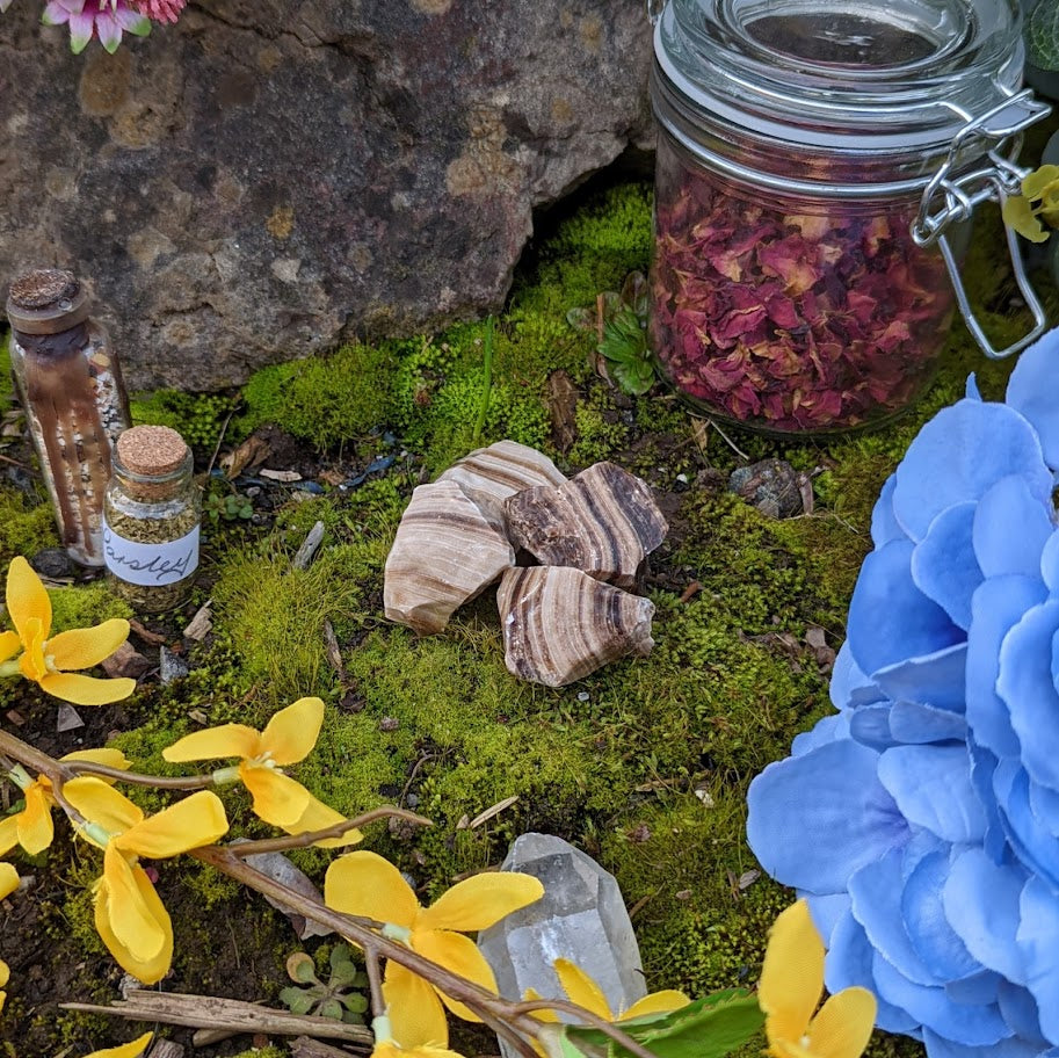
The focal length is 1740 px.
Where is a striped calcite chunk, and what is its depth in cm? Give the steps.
Pixel: (589, 523)
Edge pixels: (505, 516), (668, 528)
Size in the image = sqrt((668 - 505)^2 + (528 - 516)^2) = 163 px
Real size: about 4.0 cm
Distance from the camera = focal length * real size / size in the image = 1740 * 4.0 / 163 = 42.7 cm
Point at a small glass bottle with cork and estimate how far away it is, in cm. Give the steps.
Pixel: (152, 519)
Edge pixels: (152, 426), (152, 611)
Size in the image = 611 - 426 = 185 px
Real size: about 4.4 cm
Distance from the camera = focal length * real size / size in the image = 1740 * 4.4 / 185 = 41.4 cm
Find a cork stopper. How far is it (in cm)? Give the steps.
Pixel: (46, 302)
Edge pixels: (7, 305), (87, 297)
Size in the image = sqrt((87 - 7)^2 + (305 - 297)^2) = 80 px
Real size: about 1.8 cm
Distance from the camera = focal length * real size / size in the image = 1740 * 1.8 / 80 = 39.1 cm
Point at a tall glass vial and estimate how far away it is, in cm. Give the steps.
Pixel: (67, 399)
Edge pixels: (46, 269), (93, 564)
Size in the image = sqrt((93 - 46)^2 + (564 - 269)^2) = 299 px
Real size: about 7.0 cm
Distance from the camera = focal length * real size / size in the image = 1740 * 7.0 / 299 = 40.7 cm
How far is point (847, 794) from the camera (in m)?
0.323
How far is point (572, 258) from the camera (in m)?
0.504
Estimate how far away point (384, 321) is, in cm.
47.6
